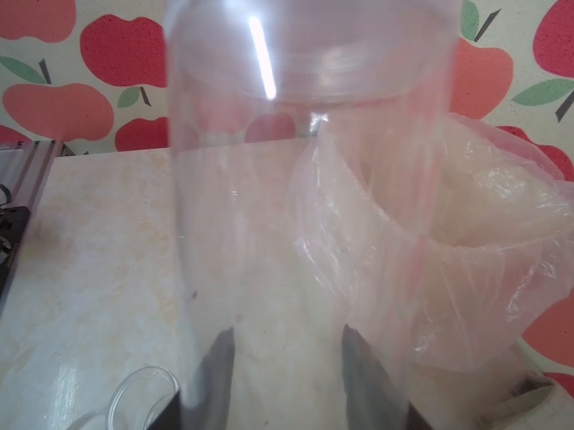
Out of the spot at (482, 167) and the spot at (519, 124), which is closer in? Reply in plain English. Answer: Of the spot at (519, 124) and the spot at (482, 167), the one nearer the lens is the spot at (482, 167).
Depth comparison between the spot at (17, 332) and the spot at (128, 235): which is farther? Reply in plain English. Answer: Of the spot at (17, 332) and the spot at (128, 235), the one sitting further away is the spot at (128, 235).
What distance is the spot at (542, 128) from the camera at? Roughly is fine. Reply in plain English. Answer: Looking through the camera, the spot at (542, 128) is about 37 cm away.
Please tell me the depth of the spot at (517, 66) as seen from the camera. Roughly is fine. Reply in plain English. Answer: The spot at (517, 66) sits 38 cm from the camera.
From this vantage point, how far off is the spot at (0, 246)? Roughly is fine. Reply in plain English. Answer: Seen from the camera, the spot at (0, 246) lies at a depth of 36 cm.
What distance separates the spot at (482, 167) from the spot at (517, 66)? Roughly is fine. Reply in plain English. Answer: distance from the spot at (482, 167) to the spot at (517, 66) is roughly 24 cm
